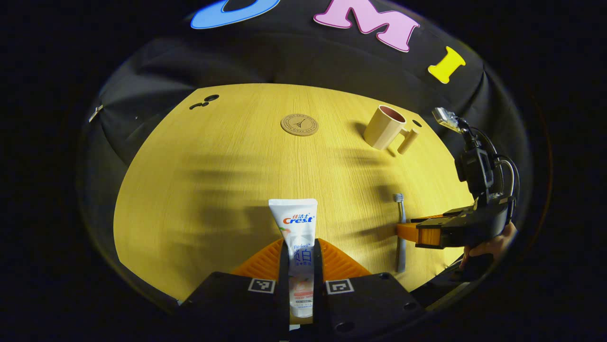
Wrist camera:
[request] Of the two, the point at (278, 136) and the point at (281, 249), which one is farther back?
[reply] The point at (278, 136)
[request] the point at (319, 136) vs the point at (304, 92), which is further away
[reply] The point at (304, 92)
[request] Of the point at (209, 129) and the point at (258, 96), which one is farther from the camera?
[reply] The point at (258, 96)
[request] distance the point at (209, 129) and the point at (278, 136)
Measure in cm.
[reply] Roughly 16.2 cm
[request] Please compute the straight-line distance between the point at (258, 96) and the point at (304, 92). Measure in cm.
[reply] Roughly 16.7 cm
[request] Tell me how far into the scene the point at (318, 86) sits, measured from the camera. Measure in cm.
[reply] Roughly 49.7 cm
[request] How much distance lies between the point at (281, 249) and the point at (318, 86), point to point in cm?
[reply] Roughly 60.5 cm
